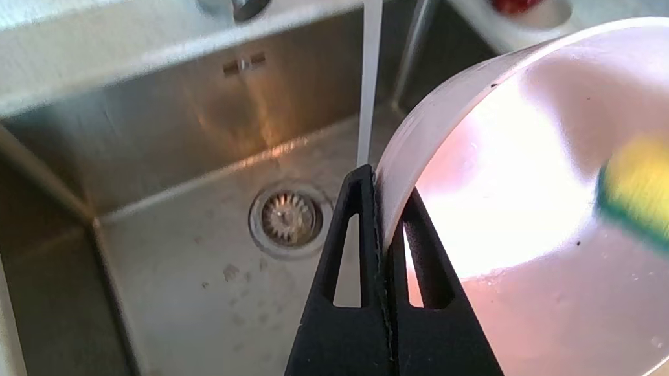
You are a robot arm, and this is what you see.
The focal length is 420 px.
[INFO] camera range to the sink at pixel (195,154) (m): 0.531
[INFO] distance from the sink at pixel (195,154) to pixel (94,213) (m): 0.146
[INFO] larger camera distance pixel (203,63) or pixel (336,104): pixel (336,104)
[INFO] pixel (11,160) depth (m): 0.384
